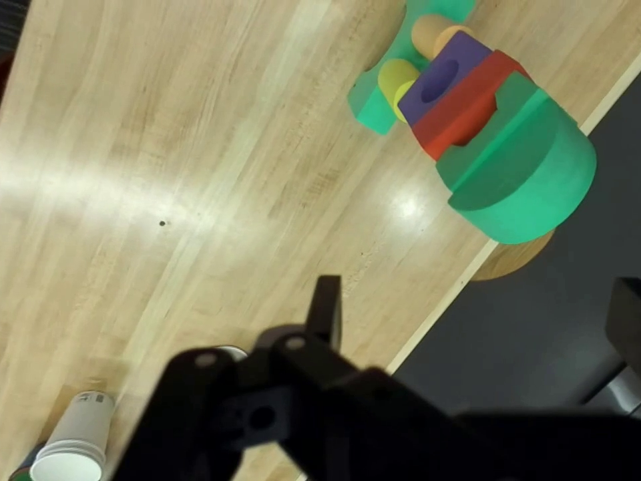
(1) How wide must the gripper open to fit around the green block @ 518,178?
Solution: Best guess: 7.1 cm.
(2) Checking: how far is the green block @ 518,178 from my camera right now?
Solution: About 25.5 cm.
